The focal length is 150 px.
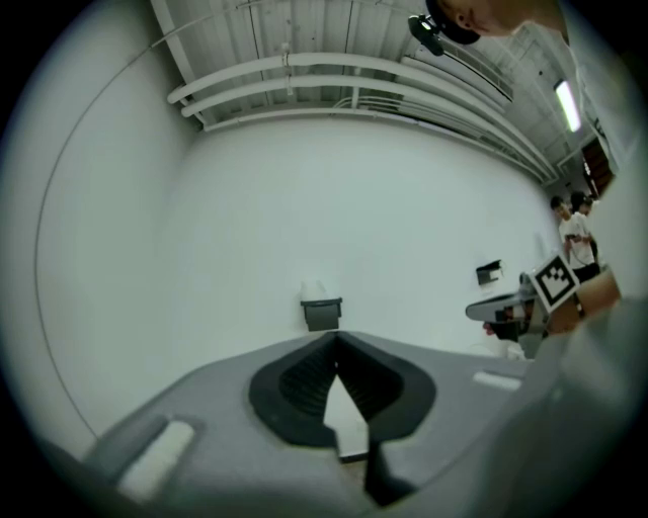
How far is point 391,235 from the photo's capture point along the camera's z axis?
3.079 feet

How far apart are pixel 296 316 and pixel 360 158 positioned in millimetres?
1234

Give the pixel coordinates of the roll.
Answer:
(316,291)

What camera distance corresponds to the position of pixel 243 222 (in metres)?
0.900

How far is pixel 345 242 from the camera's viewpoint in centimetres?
90.8

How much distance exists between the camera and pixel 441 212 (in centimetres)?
100.9

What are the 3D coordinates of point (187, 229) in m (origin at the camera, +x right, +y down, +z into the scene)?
(-1.023, -0.198, 0.864)

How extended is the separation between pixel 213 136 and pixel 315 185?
1.364m

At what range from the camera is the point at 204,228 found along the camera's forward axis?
2.865ft

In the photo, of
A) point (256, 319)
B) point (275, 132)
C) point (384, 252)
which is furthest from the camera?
point (275, 132)

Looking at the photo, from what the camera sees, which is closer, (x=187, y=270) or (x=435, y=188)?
(x=187, y=270)

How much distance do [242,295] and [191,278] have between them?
0.400m

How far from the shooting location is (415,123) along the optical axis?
1.231 m

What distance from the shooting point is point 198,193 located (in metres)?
0.938

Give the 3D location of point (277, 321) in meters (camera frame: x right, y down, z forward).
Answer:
(-0.282, 0.358, 0.779)

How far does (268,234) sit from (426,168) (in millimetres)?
1415

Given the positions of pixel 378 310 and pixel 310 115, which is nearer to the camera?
pixel 378 310

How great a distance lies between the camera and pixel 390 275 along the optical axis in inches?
34.56
